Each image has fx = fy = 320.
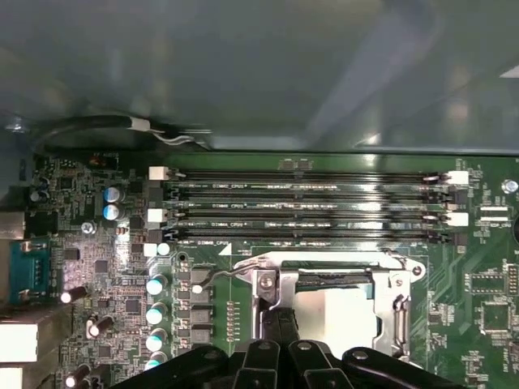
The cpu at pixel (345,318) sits 6.5 in from the camera.
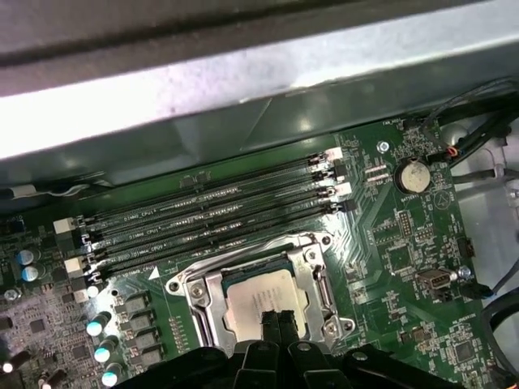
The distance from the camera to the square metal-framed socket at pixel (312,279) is 7.5 in.
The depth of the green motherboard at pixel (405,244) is 8.2 in.
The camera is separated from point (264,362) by 3.8 in.
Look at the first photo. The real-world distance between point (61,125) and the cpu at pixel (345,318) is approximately 6.0 in.
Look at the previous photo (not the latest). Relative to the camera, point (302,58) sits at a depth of 2.8 in.
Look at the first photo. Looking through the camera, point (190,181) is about 6.6 in away.
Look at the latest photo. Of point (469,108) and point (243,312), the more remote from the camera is point (469,108).
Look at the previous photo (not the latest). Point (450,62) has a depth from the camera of 2.7 in.
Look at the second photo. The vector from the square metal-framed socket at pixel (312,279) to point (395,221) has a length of 2.6 in.
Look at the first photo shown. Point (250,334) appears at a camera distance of 6.7 in.
